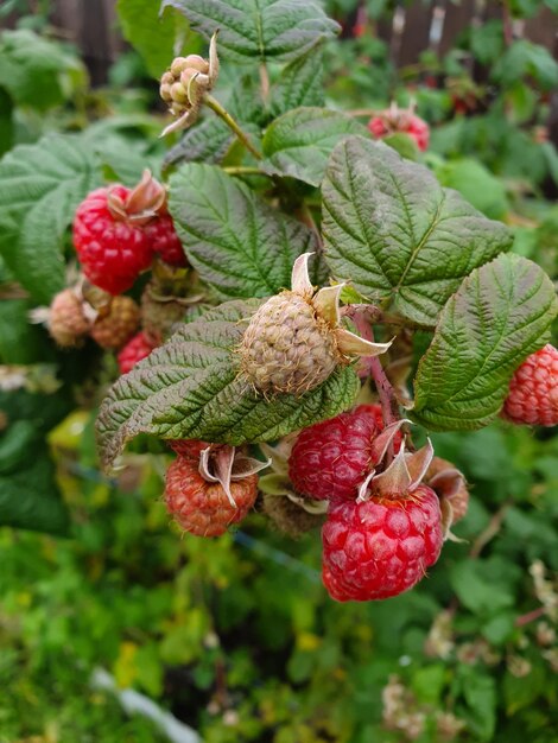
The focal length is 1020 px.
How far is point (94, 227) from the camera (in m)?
0.202
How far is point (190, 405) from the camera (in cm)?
16.1
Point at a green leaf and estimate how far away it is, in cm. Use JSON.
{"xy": [209, 391], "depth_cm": 16.2}
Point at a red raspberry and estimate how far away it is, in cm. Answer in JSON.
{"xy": [380, 545], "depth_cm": 15.9}
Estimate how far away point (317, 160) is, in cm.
19.1
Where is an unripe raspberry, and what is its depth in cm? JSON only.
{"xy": [298, 338], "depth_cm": 15.1}
